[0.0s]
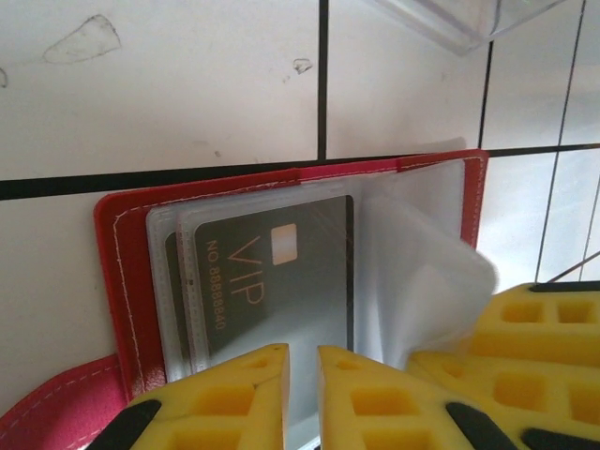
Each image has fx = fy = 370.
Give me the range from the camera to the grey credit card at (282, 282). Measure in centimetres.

10.9cm.

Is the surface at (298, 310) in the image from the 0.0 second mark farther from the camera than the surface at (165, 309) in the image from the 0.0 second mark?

Yes.

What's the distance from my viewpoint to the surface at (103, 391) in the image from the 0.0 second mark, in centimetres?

9.2cm.

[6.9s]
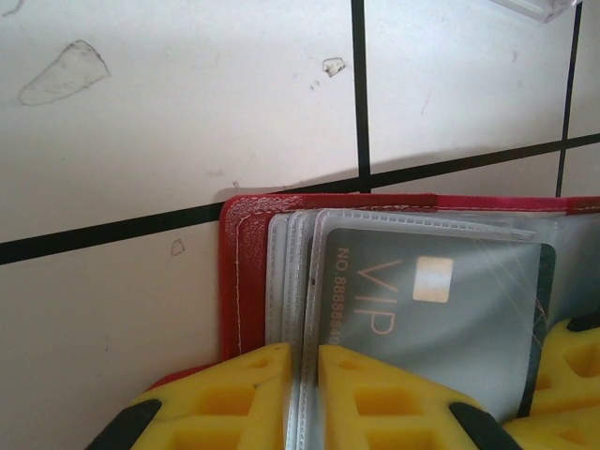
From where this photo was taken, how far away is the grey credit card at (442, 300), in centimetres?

9.0cm.

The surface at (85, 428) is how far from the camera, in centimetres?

7.9cm.

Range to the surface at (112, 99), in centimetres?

6.9cm.

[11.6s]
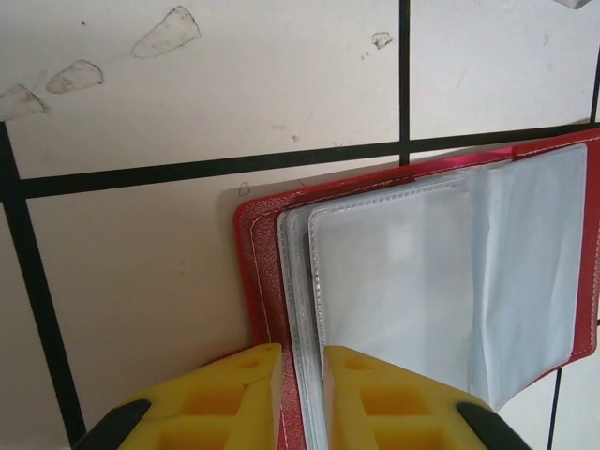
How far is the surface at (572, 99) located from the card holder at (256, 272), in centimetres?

14.1cm.

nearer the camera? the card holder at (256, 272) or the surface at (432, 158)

The card holder at (256, 272).

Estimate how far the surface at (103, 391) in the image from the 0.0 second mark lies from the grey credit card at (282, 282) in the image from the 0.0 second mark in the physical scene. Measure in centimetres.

5.3cm.

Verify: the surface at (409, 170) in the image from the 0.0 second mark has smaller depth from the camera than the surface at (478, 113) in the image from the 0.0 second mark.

Yes.

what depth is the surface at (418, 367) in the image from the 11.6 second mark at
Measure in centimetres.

12.3cm.

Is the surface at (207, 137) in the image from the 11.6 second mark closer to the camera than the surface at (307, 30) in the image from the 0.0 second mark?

Yes.

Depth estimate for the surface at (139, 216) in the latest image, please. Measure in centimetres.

8.5cm.

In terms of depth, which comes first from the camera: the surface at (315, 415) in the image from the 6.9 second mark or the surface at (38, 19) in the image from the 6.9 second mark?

The surface at (38, 19) in the image from the 6.9 second mark.

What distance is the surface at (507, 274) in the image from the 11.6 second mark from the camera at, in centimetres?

13.5cm.

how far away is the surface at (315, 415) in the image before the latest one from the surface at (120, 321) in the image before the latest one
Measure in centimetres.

5.2cm.

